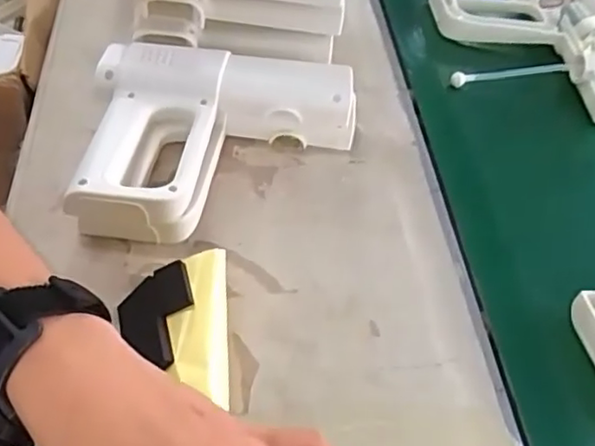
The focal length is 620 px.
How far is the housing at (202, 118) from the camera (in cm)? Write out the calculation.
Endpoints: (87, 146), (351, 146)
Actual span ≈ 20.9 cm
Span in pixels = 351 - 87 = 264 px
Distance = focal length · actual span / span in pixels = 620 · 20.9 / 264 = 49.1 cm
